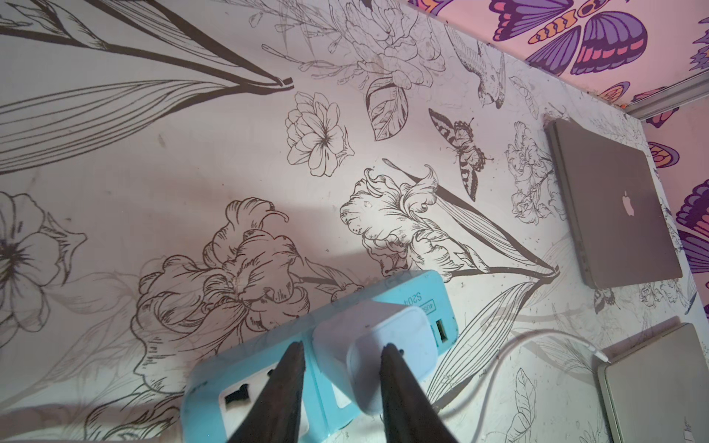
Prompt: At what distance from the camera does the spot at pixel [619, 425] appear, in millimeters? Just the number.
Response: 257

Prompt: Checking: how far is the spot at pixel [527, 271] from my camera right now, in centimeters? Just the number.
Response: 26

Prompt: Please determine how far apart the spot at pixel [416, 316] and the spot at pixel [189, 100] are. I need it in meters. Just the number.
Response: 0.18

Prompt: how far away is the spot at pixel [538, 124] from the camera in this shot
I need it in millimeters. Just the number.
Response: 344

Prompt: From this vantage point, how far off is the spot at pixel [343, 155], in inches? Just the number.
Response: 8

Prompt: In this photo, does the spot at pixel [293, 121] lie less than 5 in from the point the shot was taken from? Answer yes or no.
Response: no

